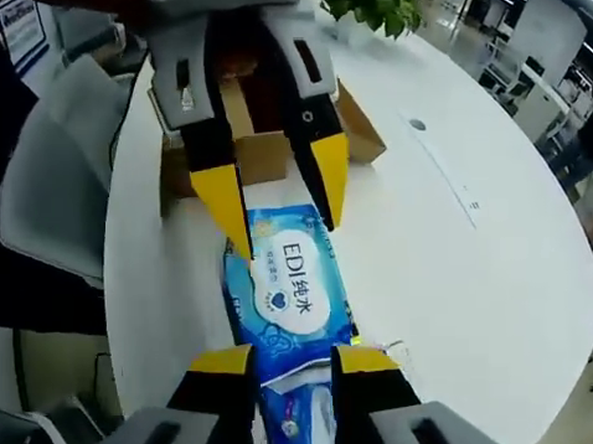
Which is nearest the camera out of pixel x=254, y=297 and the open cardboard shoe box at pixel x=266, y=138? Pixel x=254, y=297 and the open cardboard shoe box at pixel x=266, y=138 differ in depth, and the closer of them is pixel x=254, y=297.
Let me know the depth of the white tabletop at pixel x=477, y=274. The camera is separated from the white tabletop at pixel x=477, y=274 by 32.9 cm.
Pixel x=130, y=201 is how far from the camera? The distance between the lens and pixel x=130, y=201 is 33.1 cm.
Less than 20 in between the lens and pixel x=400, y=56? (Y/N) N
